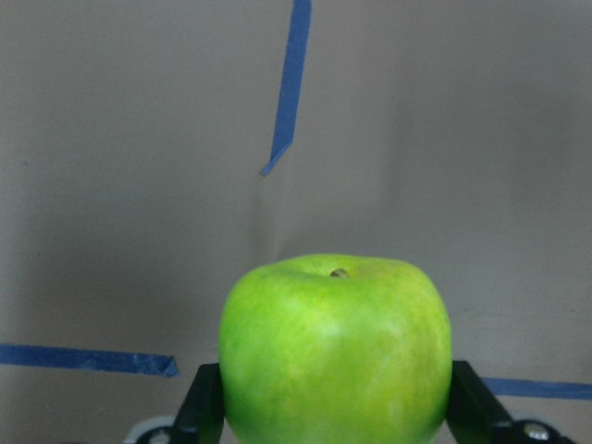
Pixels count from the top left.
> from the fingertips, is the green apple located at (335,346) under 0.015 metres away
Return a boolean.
false
